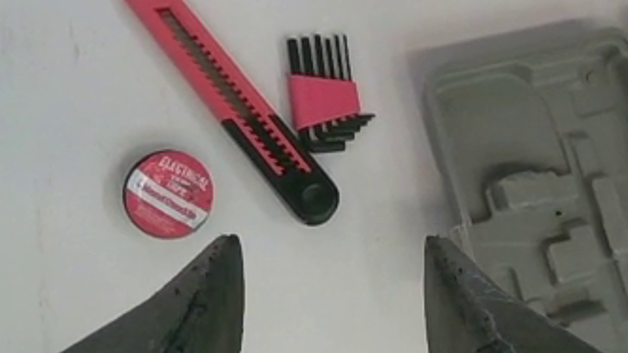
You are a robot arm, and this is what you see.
How far ahead of the fingertips is the grey tool case at pixel 587,210, measured along the gripper's pointing direction?
~14.2 centimetres
How far forward along the tool axis does the round red disc at pixel 168,189 sit relative to the gripper's fingertips?
~13.4 centimetres
So is the grey tool case at pixel 587,210 left of the fingers, or right of them?
right
to reach the round red disc at pixel 168,189 do the jaws go right?
no
